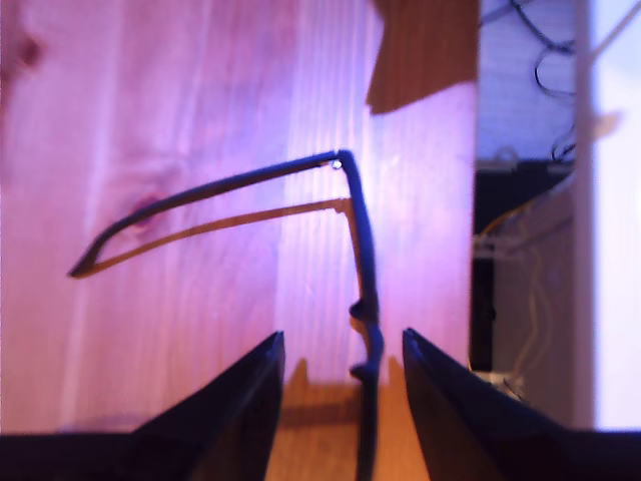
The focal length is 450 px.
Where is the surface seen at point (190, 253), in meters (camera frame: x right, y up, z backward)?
(-0.065, -0.003, -0.215)

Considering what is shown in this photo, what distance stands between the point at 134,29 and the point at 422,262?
0.185 m

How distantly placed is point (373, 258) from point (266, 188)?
2.37 inches

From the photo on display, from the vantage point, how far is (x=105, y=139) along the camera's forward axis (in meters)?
0.225

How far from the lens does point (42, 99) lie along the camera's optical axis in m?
0.230

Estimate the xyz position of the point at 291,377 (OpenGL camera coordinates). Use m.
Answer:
(-0.016, -0.059, -0.205)

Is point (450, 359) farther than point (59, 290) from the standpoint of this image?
No

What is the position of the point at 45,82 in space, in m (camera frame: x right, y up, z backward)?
(-0.143, 0.083, -0.231)

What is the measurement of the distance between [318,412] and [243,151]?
0.414 ft

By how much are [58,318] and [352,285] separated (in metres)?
0.140

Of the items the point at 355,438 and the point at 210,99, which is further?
the point at 210,99

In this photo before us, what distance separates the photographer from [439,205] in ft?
0.687

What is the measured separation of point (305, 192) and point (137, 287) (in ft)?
0.299

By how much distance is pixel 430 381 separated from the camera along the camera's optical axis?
0.337ft

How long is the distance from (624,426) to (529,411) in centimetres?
13.3

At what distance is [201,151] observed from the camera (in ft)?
0.723

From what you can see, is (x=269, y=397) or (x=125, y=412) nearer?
(x=269, y=397)

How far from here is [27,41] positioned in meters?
0.235

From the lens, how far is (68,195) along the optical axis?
0.223m

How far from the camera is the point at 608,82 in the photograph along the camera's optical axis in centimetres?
20.1

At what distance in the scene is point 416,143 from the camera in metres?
0.213

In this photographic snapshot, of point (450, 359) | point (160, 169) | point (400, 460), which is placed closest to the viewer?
point (450, 359)

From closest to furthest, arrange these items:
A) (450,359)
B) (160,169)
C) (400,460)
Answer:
(450,359) < (400,460) < (160,169)
